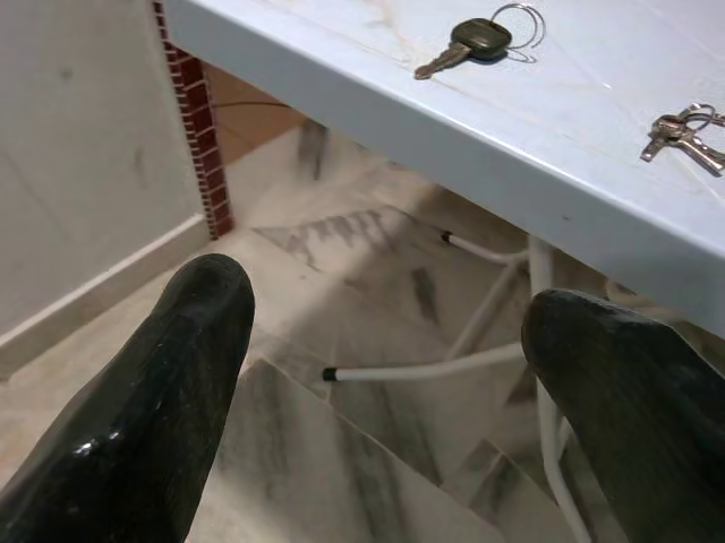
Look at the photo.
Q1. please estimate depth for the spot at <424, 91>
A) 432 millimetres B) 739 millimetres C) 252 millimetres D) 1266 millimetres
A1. C

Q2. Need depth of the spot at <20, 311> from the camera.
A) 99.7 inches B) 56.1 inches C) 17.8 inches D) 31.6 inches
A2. D

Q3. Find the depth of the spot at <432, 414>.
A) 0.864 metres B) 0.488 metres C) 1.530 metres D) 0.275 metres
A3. A

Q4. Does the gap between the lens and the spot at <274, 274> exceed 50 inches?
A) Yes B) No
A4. B

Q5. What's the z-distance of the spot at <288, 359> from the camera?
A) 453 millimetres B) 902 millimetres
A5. B

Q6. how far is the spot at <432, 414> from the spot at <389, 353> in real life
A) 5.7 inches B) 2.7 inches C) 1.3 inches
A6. A

